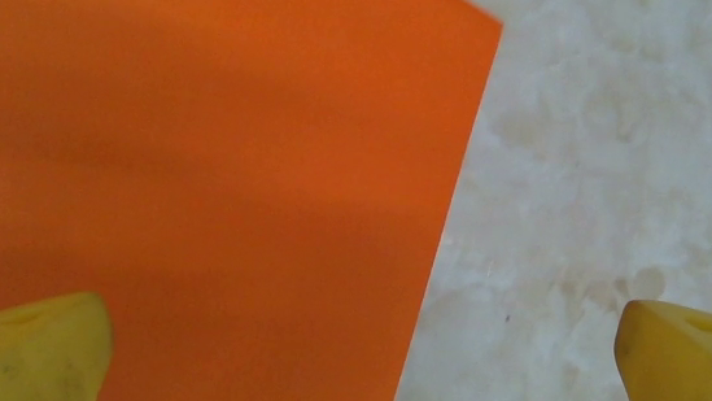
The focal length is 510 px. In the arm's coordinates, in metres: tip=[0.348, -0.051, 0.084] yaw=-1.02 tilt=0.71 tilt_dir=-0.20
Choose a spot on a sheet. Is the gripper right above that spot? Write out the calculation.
Sheet: at (200, 145)
Going straight down, the gripper lands at: (246, 257)
Error right in the image ≈ -0.015 m
Error up in the image ≈ 0.034 m
Image right, in the arm's axes = (cos(yaw), sin(yaw)) = (cos(-1.02), sin(-1.02)) = (0.523, -0.852)
Image up, in the arm's axes = (-sin(yaw), cos(yaw)) = (0.852, 0.523)
Move = error right × image right + error up × image up = -0.015 × (0.523, -0.852) + 0.034 × (0.852, 0.523) = (0.021, 0.031) m
New position = tip + move = (0.348, -0.051) + (0.021, 0.031) = (0.369, -0.020) m
Length of the move = √(0.021² + 0.031²) = 0.037 m
Lined up (within 0.02 m)? 0.037 ≥ 0.02, so no
